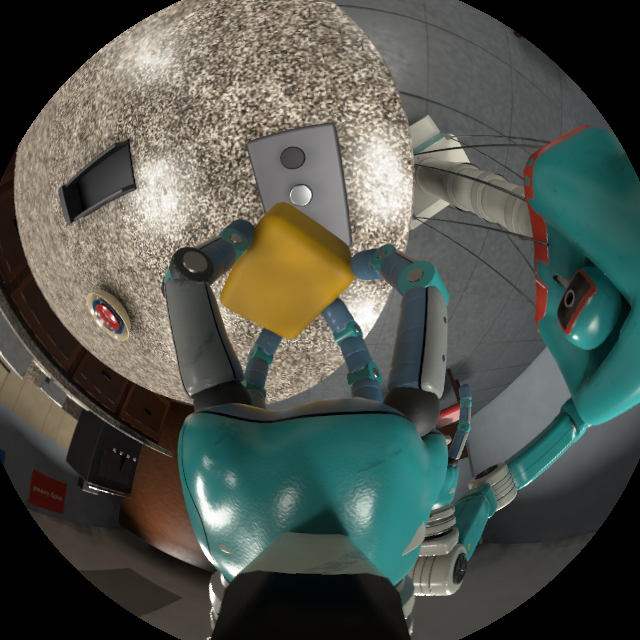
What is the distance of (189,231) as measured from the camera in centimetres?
33.6

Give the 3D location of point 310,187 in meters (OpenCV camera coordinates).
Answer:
(-0.015, -0.205, 0.280)

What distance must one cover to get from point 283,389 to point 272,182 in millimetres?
668

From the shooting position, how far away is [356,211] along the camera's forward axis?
0.322m

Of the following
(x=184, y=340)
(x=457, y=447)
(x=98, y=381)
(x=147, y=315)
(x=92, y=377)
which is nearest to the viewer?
(x=184, y=340)

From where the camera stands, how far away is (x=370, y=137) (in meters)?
0.231

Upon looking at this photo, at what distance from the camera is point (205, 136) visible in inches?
8.47

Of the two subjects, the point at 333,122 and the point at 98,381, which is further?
the point at 98,381

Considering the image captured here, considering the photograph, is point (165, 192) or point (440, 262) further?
point (440, 262)

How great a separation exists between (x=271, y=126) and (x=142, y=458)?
4.423 m

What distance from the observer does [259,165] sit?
0.252 meters

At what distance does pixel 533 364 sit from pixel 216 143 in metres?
4.320

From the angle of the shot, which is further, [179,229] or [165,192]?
[179,229]

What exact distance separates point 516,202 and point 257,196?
20.40 inches

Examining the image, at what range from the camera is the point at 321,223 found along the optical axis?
323 mm

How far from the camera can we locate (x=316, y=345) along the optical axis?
562 mm

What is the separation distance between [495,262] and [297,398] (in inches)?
99.34

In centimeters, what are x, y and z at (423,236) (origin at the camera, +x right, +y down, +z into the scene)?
(62.0, -50.0, 108.7)

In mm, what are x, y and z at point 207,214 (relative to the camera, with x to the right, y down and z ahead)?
(-208, -196, 317)

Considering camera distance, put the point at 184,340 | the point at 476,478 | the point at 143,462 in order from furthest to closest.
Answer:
1. the point at 143,462
2. the point at 476,478
3. the point at 184,340

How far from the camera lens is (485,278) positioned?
1.246 meters

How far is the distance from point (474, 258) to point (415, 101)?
107.0cm

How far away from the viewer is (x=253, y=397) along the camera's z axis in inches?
4.17
